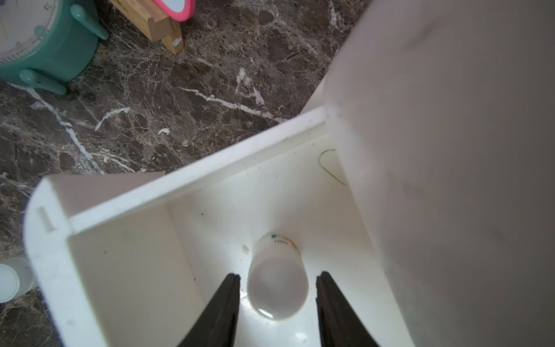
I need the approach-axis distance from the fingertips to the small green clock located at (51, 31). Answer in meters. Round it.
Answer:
0.14
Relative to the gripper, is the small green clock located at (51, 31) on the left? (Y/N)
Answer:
Y
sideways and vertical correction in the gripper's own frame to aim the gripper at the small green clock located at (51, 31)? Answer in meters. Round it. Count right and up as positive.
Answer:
[-0.19, 0.12]
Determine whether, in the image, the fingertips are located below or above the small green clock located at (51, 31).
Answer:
below
